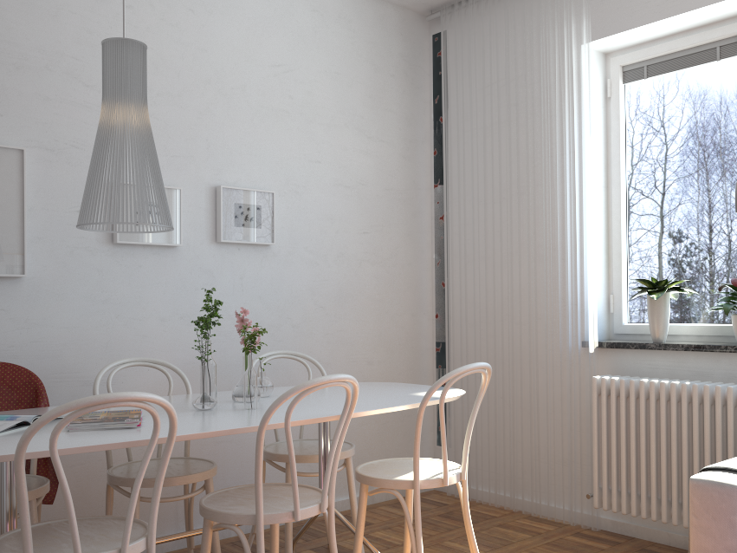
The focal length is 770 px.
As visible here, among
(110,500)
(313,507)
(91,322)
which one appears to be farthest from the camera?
(91,322)

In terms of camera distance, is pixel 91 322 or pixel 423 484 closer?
pixel 423 484

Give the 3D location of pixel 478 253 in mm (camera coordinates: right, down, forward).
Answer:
(621, -129, 4321)

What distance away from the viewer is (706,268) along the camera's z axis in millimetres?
3658

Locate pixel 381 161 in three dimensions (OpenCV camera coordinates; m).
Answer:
(0.08, -0.67, 4.49)

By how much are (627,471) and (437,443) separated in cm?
142

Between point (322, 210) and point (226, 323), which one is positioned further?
point (322, 210)

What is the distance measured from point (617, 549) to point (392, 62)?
2.93 m

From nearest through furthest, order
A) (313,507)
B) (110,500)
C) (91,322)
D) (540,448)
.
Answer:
1. (313,507)
2. (110,500)
3. (91,322)
4. (540,448)

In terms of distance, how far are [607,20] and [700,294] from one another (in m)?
1.43

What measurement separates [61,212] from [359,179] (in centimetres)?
167

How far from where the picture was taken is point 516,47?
4.14 meters

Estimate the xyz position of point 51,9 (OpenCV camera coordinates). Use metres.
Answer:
(-1.34, -1.12, 3.32)

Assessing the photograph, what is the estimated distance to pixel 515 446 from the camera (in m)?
4.09

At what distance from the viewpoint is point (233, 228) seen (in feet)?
12.4

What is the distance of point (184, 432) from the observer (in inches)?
83.8

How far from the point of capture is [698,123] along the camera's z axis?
3.71 metres

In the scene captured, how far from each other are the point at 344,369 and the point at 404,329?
50 cm

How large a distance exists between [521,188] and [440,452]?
1.68 meters

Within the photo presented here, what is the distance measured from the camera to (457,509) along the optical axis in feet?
13.7

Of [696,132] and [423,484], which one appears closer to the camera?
[423,484]

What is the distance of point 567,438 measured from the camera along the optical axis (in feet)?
12.6

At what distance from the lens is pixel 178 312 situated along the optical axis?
11.9 feet
